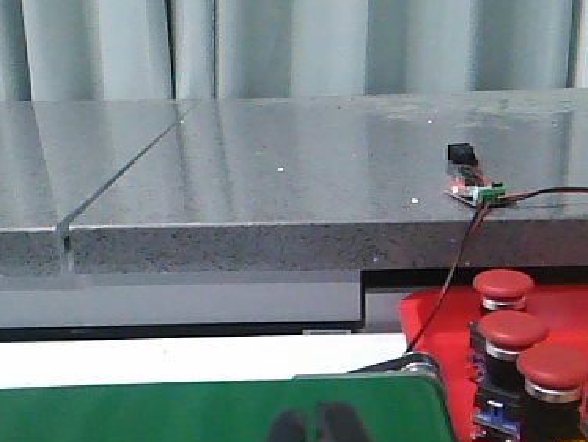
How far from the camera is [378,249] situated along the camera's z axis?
1.879ft

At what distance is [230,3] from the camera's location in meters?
1.14

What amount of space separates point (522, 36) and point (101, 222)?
80.1cm

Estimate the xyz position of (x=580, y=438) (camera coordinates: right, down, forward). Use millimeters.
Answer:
(147, 111, 392)

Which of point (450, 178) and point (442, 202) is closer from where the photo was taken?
point (442, 202)

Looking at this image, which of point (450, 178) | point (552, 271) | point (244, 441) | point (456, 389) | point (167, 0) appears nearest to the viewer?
point (244, 441)

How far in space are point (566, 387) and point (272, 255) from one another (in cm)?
25.5

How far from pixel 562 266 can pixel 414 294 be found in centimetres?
11.2

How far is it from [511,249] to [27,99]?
2.945 feet

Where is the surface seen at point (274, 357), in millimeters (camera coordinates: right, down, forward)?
(-15, 102, 573)

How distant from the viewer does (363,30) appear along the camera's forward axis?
115.1 cm

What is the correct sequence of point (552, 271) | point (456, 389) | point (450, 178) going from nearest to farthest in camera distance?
point (456, 389) → point (552, 271) → point (450, 178)

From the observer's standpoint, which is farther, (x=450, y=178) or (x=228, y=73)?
(x=228, y=73)

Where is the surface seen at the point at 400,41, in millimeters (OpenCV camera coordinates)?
(160, -269, 1179)

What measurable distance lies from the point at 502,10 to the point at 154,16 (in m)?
0.51

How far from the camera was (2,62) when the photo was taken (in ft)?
3.90

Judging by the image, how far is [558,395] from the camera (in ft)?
1.25

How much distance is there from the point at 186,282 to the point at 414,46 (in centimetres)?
70.5

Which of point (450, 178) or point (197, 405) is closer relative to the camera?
point (197, 405)

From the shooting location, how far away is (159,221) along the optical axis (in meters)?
0.58

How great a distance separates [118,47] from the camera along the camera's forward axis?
3.833 ft

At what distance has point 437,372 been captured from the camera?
1.335 ft

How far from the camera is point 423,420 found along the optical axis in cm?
36.0
